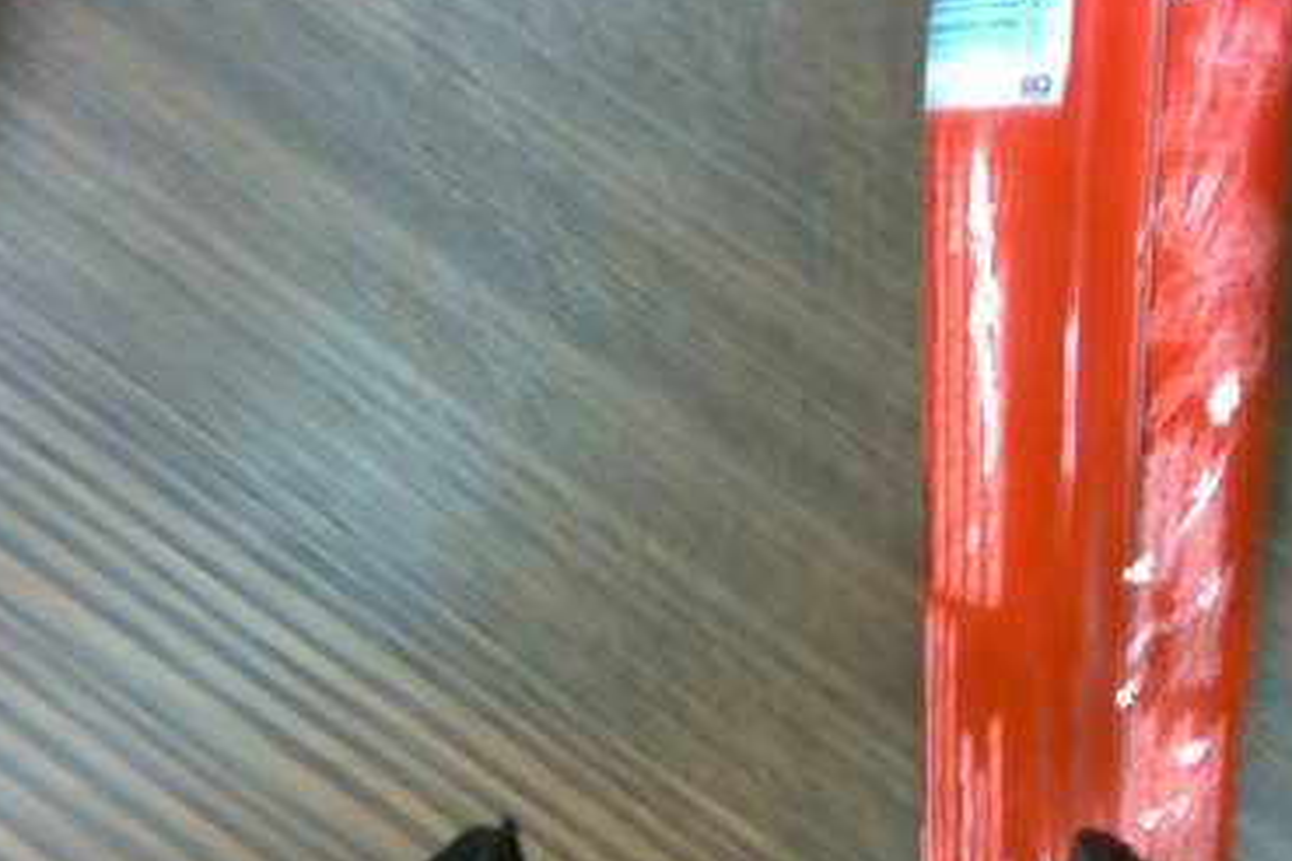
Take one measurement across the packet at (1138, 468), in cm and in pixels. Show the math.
True size ≈ 2.9 cm
Opposite edges: (929, 467), (1265, 469)
Size in pixels = sqrt((1265 - 929)^2 + (469 - 467)^2) = 336 px
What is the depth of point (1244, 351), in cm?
9.3
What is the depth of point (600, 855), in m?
0.135
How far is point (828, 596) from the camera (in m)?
0.118
